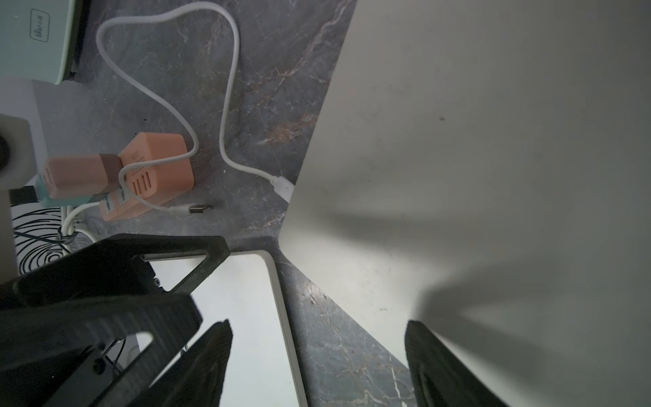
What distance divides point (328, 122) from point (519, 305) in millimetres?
106

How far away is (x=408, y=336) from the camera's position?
95 mm

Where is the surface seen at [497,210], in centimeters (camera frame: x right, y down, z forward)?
(6.6, 0.3, 8.4)

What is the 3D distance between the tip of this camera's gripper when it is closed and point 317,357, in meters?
0.08

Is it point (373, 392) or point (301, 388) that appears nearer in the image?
point (373, 392)

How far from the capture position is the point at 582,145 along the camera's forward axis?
7.1cm

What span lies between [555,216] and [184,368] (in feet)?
0.41

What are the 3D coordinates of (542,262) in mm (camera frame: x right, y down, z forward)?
(78, 19, 79)

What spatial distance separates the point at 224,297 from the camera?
187 millimetres

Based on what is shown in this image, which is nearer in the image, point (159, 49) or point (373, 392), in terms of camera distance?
point (373, 392)

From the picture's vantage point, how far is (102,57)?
0.911 feet

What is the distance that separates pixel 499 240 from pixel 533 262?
1.2 cm

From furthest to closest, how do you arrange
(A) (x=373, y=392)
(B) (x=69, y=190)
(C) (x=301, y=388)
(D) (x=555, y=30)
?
(B) (x=69, y=190), (C) (x=301, y=388), (A) (x=373, y=392), (D) (x=555, y=30)

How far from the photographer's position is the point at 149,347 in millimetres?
99

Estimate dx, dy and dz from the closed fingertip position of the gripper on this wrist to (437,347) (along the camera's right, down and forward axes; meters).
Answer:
(0.039, -0.005, -0.019)

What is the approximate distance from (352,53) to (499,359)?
13.5 centimetres

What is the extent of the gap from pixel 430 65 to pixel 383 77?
19 mm

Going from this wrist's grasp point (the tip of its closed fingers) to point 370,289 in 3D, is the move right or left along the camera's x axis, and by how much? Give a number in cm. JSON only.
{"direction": "right", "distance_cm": 2.5}

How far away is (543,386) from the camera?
0.272 ft

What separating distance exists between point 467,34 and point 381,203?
67 millimetres

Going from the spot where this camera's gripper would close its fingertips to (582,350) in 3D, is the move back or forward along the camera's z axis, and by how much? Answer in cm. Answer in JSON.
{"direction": "back", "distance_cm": 1.9}

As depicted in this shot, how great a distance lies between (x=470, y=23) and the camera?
81 millimetres

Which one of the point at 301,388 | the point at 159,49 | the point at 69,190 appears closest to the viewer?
the point at 301,388

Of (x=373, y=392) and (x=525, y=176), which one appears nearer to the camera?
(x=525, y=176)

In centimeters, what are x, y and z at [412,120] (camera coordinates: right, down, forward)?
(3.9, -3.2, 9.5)

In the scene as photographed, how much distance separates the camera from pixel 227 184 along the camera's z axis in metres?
0.18

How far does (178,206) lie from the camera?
0.23 m
